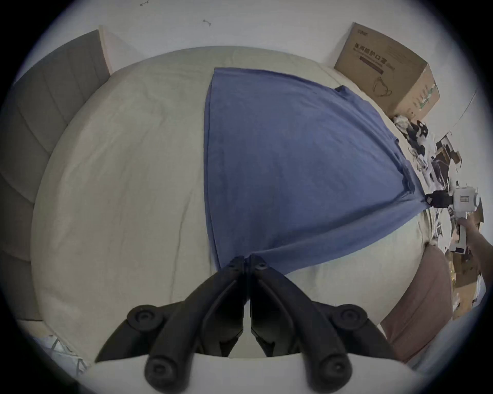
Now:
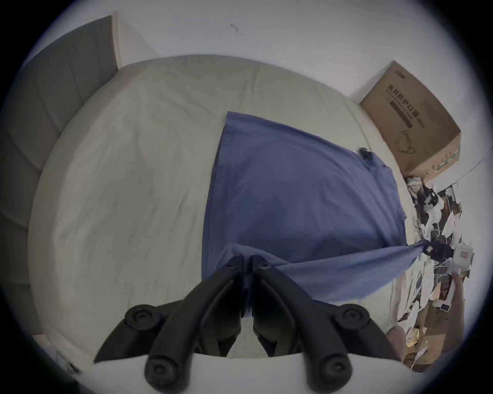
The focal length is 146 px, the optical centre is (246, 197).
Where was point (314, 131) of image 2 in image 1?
[288, 75]
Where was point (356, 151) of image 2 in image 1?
[331, 88]
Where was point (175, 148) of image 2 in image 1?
[181, 89]
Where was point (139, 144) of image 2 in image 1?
[150, 94]
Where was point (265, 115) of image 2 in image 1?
[246, 69]
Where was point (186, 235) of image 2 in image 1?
[195, 122]
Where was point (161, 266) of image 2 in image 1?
[173, 144]
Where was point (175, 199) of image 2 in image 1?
[185, 108]
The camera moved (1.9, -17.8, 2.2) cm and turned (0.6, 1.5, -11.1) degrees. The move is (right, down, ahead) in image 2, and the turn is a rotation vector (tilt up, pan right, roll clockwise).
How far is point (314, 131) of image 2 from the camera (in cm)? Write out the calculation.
Match in image 1: (288, 75)
Lens distortion: too large to triangulate
Depth ≈ 32.9 cm
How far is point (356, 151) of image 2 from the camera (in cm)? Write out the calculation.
Match in image 1: (331, 88)
Lens distortion: too large to triangulate
Depth ≈ 35.7 cm
